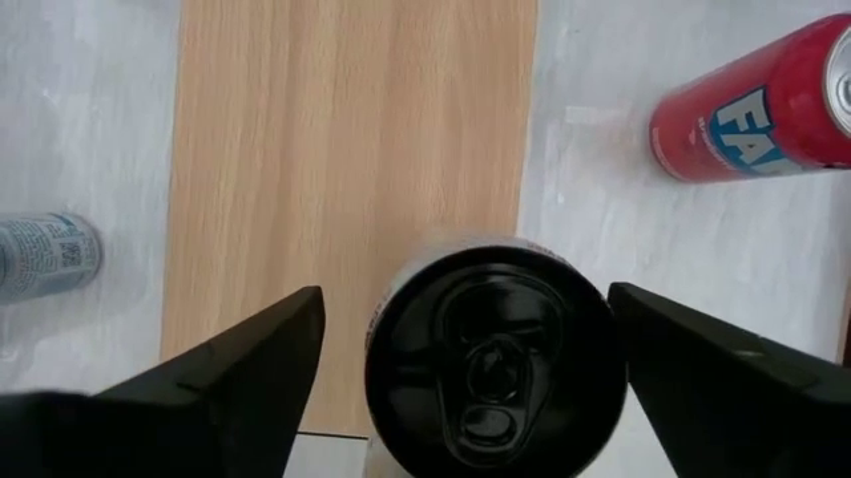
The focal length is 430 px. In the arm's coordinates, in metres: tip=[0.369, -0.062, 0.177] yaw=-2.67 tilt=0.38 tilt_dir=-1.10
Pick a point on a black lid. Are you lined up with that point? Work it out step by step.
Black lid: pixel (495, 357)
Going straight down, the gripper lands at: (468, 311)
Gap right in the picture ≈ 0.004 m
Gap up in the picture ≈ -0.007 m
Picture right, in the arm's axes = (cos(yaw), sin(yaw)) = (cos(-2.67), sin(-2.67)) = (-0.891, -0.454)
Picture up, in the arm's axes = (-sin(yaw), cos(yaw)) = (0.454, -0.891)
Move = gap right · picture right + gap up · picture up = 0.004 · (-0.891, -0.454) + (-0.007) · (0.454, -0.891) = (-0.007, 0.004) m
New position = tip + move = (0.369, -0.062) + (-0.007, 0.004) = (0.362, -0.058) m
Length of the move = √((-0.007)² + 0.004²) = 0.008 m
Lined up (within 0.02 m)? 0.008 < 0.02, so yes
